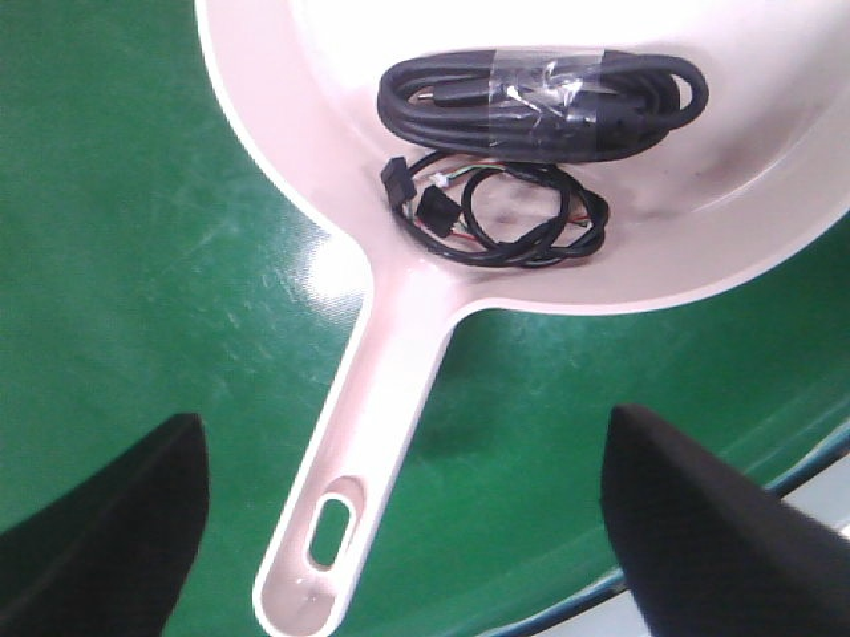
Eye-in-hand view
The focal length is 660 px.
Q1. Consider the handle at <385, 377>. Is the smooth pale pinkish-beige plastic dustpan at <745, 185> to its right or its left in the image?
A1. Right

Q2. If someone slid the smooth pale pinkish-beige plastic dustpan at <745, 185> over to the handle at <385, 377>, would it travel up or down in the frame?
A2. Down

